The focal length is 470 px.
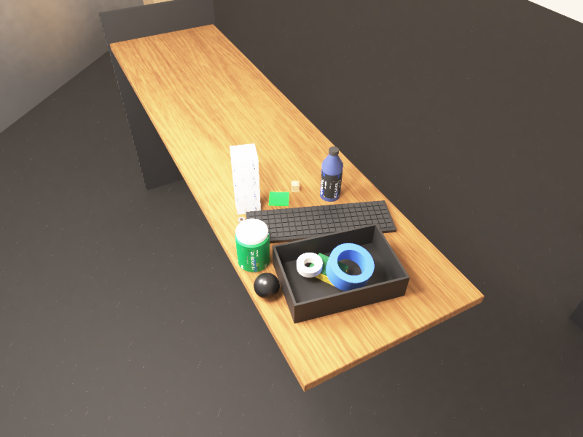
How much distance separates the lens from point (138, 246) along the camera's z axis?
8.521 ft

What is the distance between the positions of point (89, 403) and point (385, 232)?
1.457 m

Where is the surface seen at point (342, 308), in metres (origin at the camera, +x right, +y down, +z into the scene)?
(0.128, 0.225, 1.177)

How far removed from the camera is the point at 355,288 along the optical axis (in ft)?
3.756

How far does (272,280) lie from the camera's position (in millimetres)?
1177

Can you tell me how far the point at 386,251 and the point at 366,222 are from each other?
0.153m

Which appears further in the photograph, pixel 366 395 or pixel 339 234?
pixel 366 395

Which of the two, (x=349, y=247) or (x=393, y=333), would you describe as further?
(x=349, y=247)

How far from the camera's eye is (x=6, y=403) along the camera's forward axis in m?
1.962

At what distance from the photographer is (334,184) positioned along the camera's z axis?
1.432 meters

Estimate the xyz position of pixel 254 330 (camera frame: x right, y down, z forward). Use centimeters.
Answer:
(-17.4, 52.8, 222.2)

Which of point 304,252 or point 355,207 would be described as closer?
point 304,252

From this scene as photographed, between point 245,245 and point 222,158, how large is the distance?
20.97 inches

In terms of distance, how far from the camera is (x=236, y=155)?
1311 mm

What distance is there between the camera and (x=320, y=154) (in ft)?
5.437

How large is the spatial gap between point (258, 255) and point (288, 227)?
18.2 cm

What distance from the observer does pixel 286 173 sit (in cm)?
158.0
